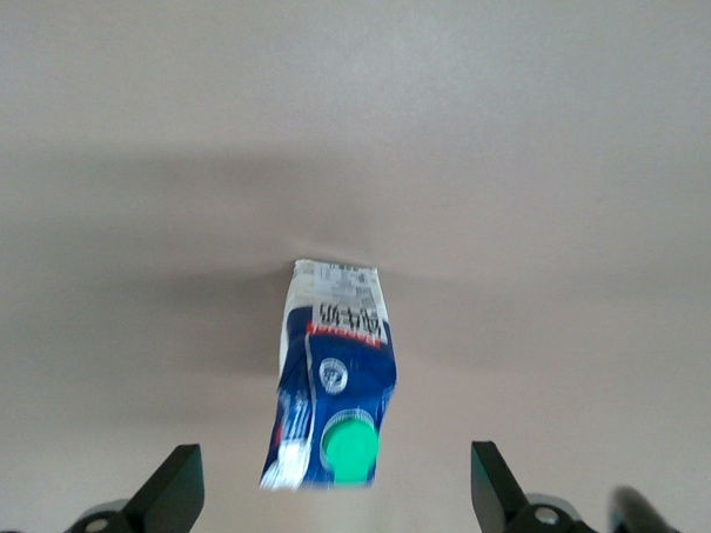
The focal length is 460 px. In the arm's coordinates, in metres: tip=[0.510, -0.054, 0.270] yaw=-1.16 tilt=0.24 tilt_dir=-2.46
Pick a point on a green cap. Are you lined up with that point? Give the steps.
Green cap: pixel (349, 441)
Going straight down, the gripper lands at: (331, 250)
Gap right in the picture: about 0.006 m
Gap up in the picture: about -0.049 m
Picture right, in the arm's axes = (cos(yaw), sin(yaw)) = (cos(-1.16), sin(-1.16)) = (0.399, -0.917)
Picture up, in the arm's axes = (-sin(yaw), cos(yaw)) = (0.917, 0.399)
Move = gap right * picture right + gap up * picture up = 0.006 * (0.399, -0.917) + (-0.049) * (0.917, 0.399) = (-0.043, -0.025) m
Target = tip + move = (0.510, -0.054) + (-0.043, -0.025) = (0.467, -0.079) m
Length of the move = sqrt((-0.043)^2 + (-0.025)^2) = 0.050 m
Lined up (within 0.02 m)? 0.050 >= 0.02, so no
